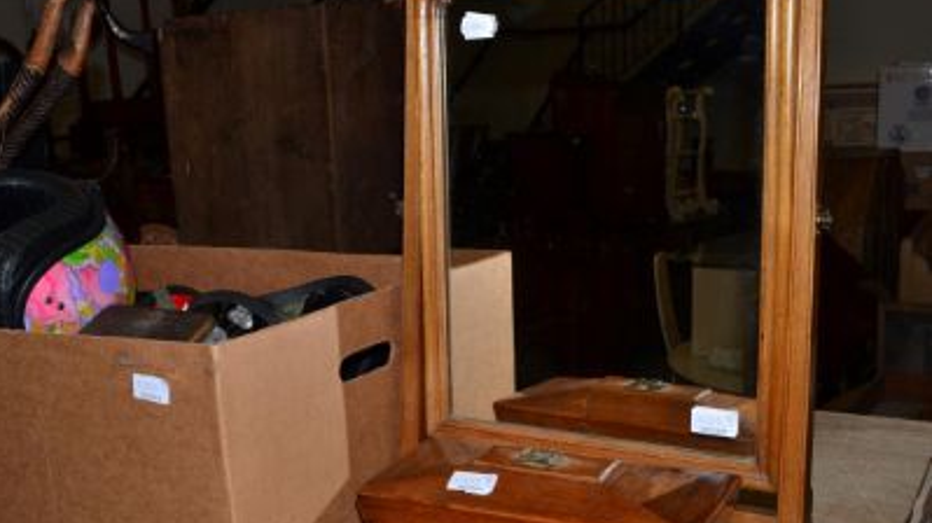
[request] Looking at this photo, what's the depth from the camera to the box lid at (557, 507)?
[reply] The photo places the box lid at (557, 507) at a depth of 1.29 metres.
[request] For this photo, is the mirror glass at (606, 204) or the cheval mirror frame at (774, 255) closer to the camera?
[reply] Of the mirror glass at (606, 204) and the cheval mirror frame at (774, 255), the shallower in depth is the cheval mirror frame.
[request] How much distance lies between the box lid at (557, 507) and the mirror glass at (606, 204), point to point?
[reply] A straight line from the box lid at (557, 507) to the mirror glass at (606, 204) would be 0.39 metres long.
